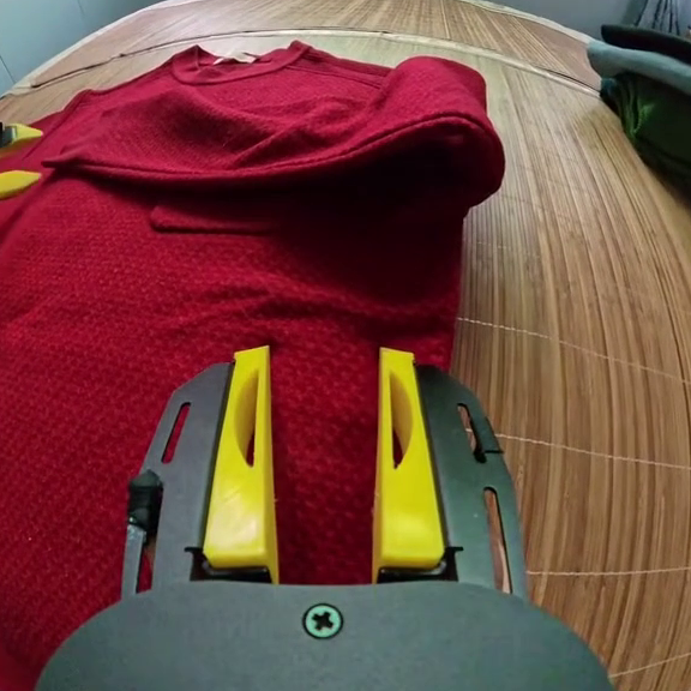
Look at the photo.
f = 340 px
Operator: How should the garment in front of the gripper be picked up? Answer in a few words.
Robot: Pinch a fabric edge gently.
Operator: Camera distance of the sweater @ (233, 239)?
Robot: 0.208 meters
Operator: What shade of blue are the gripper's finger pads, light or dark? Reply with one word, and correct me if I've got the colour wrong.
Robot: Yellow
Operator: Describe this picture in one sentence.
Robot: A gripper with yellow fingers is held over a red long-sleeved top spread on a striped wood-look surface, with other folded fabric off to the right.
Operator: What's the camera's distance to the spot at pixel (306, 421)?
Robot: 0.161 meters
